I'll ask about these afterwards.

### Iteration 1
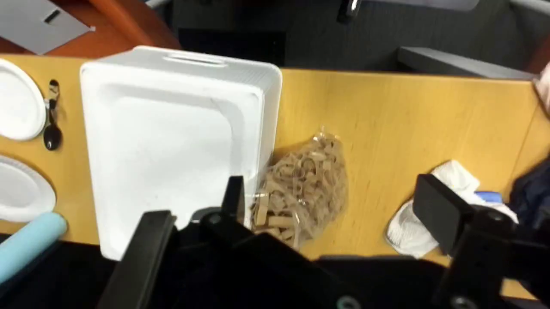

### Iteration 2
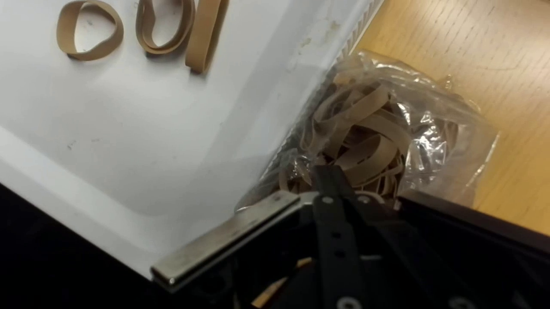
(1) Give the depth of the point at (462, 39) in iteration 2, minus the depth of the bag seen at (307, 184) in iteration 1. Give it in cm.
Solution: -19.0
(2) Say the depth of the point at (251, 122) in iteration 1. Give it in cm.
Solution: 45.5
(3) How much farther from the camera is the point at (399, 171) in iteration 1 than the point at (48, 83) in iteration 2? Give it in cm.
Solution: 36.8
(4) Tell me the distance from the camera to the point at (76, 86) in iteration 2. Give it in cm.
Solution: 23.7
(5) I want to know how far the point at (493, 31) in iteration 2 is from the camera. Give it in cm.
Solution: 32.1
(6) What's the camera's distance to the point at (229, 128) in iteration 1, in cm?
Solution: 46.6
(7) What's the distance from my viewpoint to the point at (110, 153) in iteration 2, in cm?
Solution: 24.2
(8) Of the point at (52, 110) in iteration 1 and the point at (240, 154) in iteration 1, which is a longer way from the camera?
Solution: point at (52, 110) in iteration 1
